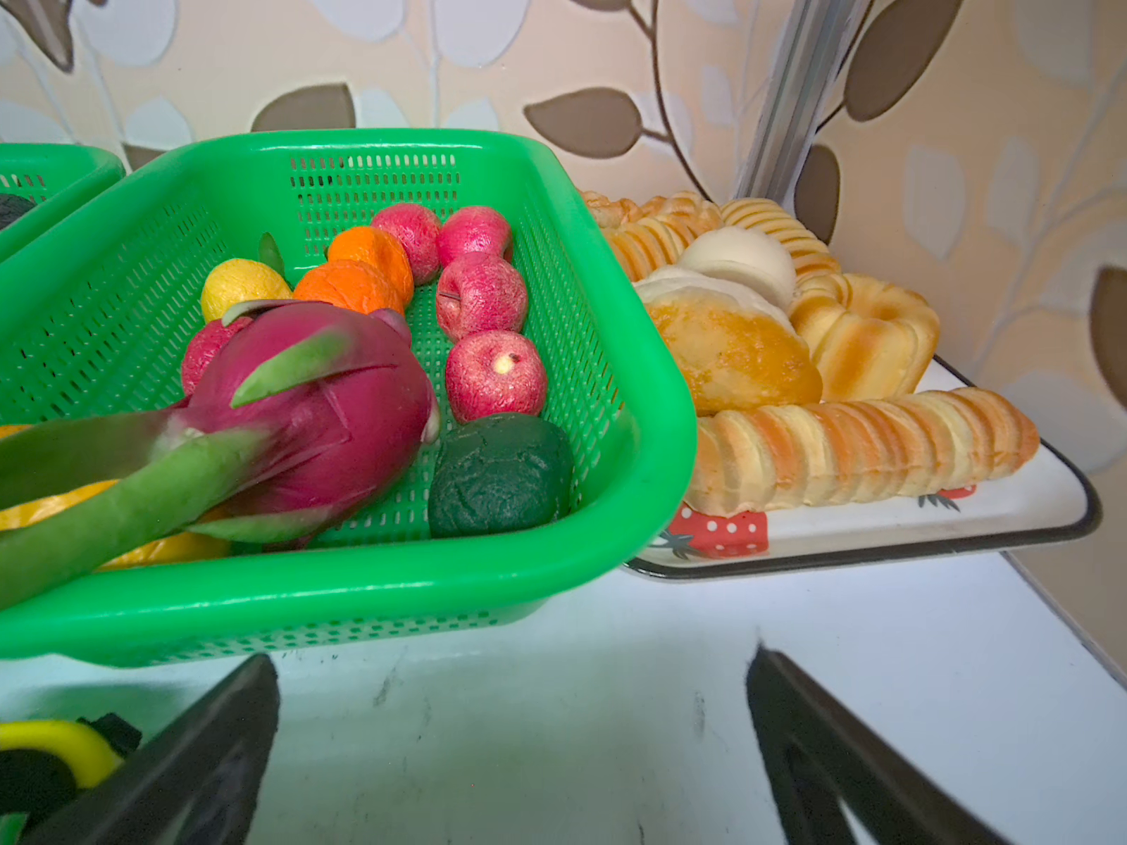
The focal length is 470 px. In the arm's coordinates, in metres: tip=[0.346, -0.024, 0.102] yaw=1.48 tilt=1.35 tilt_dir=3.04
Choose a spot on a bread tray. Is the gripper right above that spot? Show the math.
Bread tray: pixel (1020, 512)
Where the gripper would land: (501, 811)
Gap right in the picture ≈ 0.252 m
Gap up in the picture ≈ 0.103 m
Picture right, in the arm's axes = (cos(yaw), sin(yaw)) = (cos(1.48), sin(1.48)) = (0.091, 0.996)
Picture up, in the arm's axes = (-sin(yaw), cos(yaw)) = (-0.996, 0.091)
Move = gap right * picture right + gap up * picture up = 0.252 * (0.091, 0.996) + 0.103 * (-0.996, 0.091) = (-0.080, 0.260) m
Target = tip + move = (0.346, -0.024) + (-0.080, 0.260) = (0.266, 0.236) m
Distance to move = sqrt((-0.080)^2 + 0.260^2) = 0.272 m
Lined up (within 0.02 m)? 0.272 >= 0.02, so no
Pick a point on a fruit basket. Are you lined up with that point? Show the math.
Fruit basket: pixel (647, 470)
Where the gripper would land: (501, 811)
Gap right in the picture ≈ 0.039 m
Gap up in the picture ≈ 0.051 m
Picture right, in the arm's axes = (cos(yaw), sin(yaw)) = (cos(1.48), sin(1.48)) = (0.091, 0.996)
Picture up, in the arm's axes = (-sin(yaw), cos(yaw)) = (-0.996, 0.091)
Move = gap right * picture right + gap up * picture up = 0.039 * (0.091, 0.996) + 0.051 * (-0.996, 0.091) = (-0.047, 0.043) m
Target = tip + move = (0.346, -0.024) + (-0.047, 0.043) = (0.299, 0.019) m
Distance to move = sqrt((-0.047)^2 + 0.043^2) = 0.064 m
Lined up (within 0.02 m)? 0.064 >= 0.02, so no
